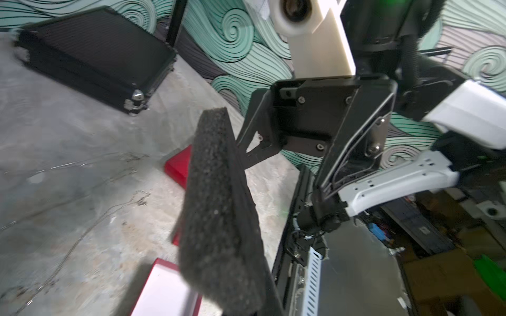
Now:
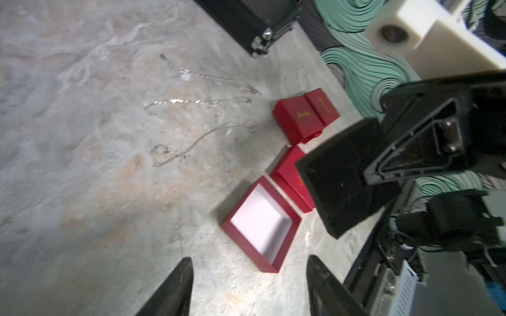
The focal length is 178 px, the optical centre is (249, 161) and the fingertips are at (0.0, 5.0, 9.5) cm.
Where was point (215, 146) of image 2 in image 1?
[97, 245]
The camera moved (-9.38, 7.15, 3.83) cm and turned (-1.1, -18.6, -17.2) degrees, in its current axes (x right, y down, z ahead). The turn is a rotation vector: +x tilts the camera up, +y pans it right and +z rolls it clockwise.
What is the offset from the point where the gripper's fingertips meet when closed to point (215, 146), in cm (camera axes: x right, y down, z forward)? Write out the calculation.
Same point in image 1: (97, 245)
Lens distortion: small
Without the rotation = (97, 245) rotated by (1.1, 18.6, 17.2) degrees = (165, 194)
Disparity in x = 165 − 215 = -50 px
Pixels from centre = 165 − 249 = -84 px
Depth = (focal length × move right − pixels from centre × move ahead) ÷ disparity = (178 × (-9.38) − (-84) × 3.83) ÷ (-50) = (-1669.64 − (-321.72)) ÷ (-50) = -1347.92 ÷ (-50) = 27.0 cm
Right of the camera = (x − centre x) × depth ÷ focal length = (215 − 249) × 27.0 ÷ 178 = -5.2 cm
Down from the camera = (y − centre y) × depth ÷ focal length = (146 − 161) × 27.0 ÷ 178 = -2.3 cm
From the fingertips = (right, down, depth) − fingertips = (-5.2, -2.3, 27.0) − (0.0, 5.0, 9.5) = (-5.2, -7.3, 17.5) cm
Between the fingers? no
